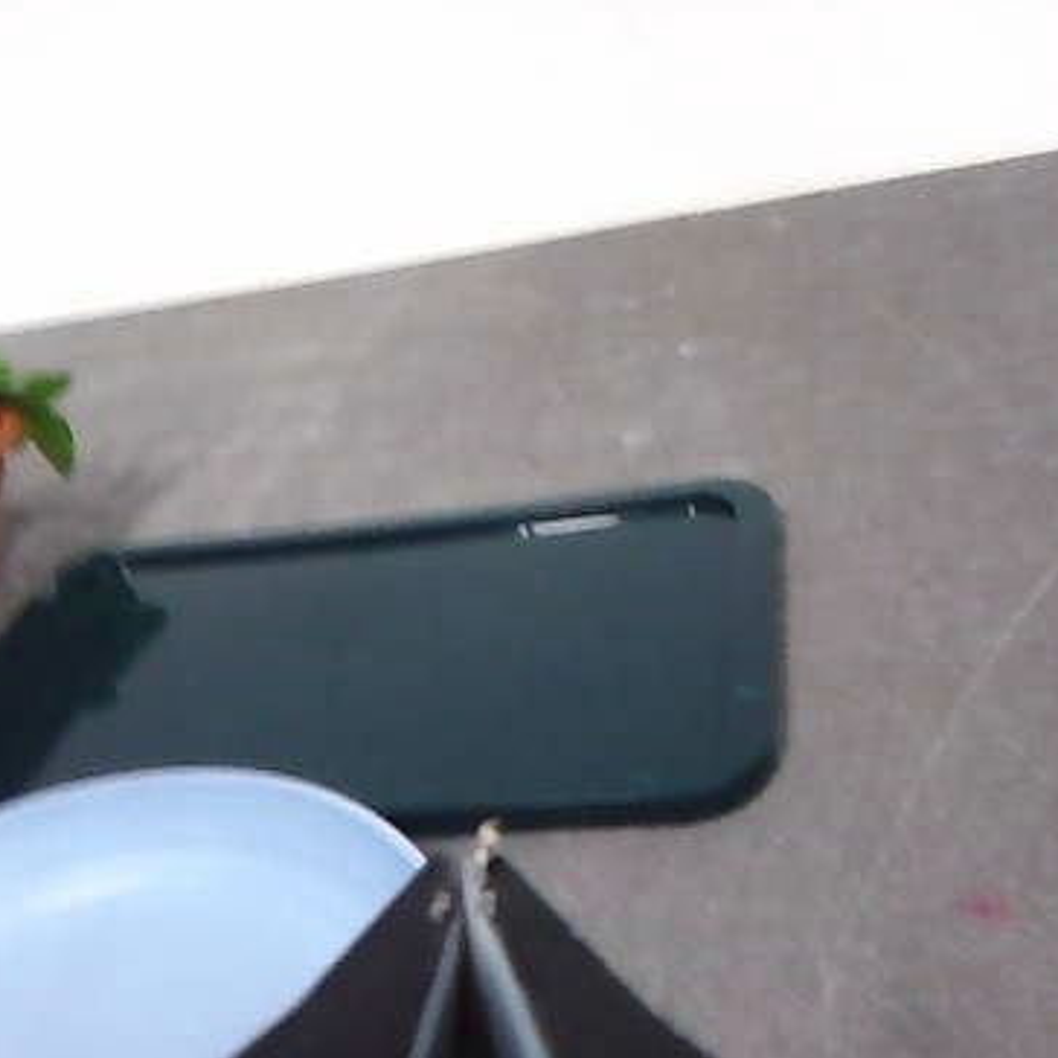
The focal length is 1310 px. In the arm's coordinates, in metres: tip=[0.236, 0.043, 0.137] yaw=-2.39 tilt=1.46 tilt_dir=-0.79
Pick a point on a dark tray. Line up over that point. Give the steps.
Dark tray: pixel (443, 655)
Going straight down, the gripper lands: below the image
Offset right in the image ≈ -0.028 m
Offset up in the image ≈ 0.254 m
Image right, in the arm's axes = (cos(yaw), sin(yaw)) = (cos(-2.39), sin(-2.39)) = (-0.731, -0.683)
Image up, in the arm's axes = (-sin(yaw), cos(yaw)) = (0.683, -0.731)
Move = offset right * image right + offset up * image up = -0.028 * (-0.731, -0.683) + 0.254 * (0.683, -0.731) = (0.194, -0.167) m
Goal = tip + move = (0.236, 0.043) + (0.194, -0.167) = (0.430, -0.124) m
Distance to move = sqrt(0.194^2 + (-0.167)^2) = 0.256 m
Lined up before the move (within 0.02 m)? 0.256 >= 0.02, so no
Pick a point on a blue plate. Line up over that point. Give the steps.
Blue plate: pixel (7, 1021)
Going straight down, the gripper lands: below the image
Offset right in the image ≈ -0.135 m
Offset up in the image ≈ 0.138 m
Image right, in the arm's axes = (cos(yaw), sin(yaw)) = (cos(-2.39), sin(-2.39)) = (-0.731, -0.683)
Image up, in the arm's axes = (-sin(yaw), cos(yaw)) = (0.683, -0.731)
Move = offset right * image right + offset up * image up = -0.135 * (-0.731, -0.683) + 0.138 * (0.683, -0.731) = (0.193, -0.009) m
Goal = tip + move = (0.236, 0.043) + (0.193, -0.009) = (0.429, 0.034) m
Distance to move = sqrt(0.193^2 + (-0.009)^2) = 0.193 m
Lined up before the move (within 0.02 m)? 0.193 >= 0.02, so no
